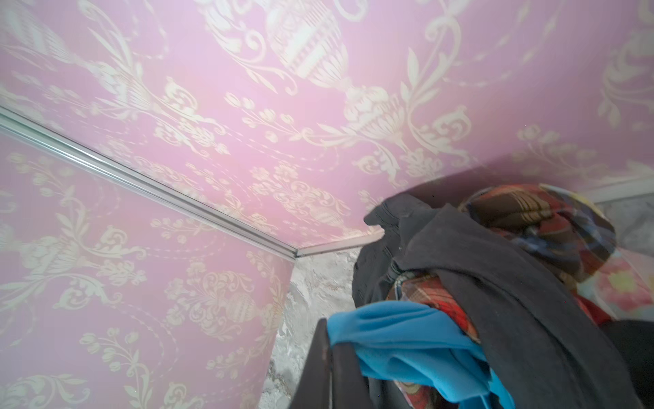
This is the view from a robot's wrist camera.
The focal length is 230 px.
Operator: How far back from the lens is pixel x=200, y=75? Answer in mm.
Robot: 311 mm
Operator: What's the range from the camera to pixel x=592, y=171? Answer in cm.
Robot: 30.5 cm
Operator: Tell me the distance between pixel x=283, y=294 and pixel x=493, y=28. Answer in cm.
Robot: 83.5 cm
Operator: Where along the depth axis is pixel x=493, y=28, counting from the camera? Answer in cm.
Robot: 20.4 cm
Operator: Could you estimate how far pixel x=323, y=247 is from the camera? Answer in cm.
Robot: 73.5 cm
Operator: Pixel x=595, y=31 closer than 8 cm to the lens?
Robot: No
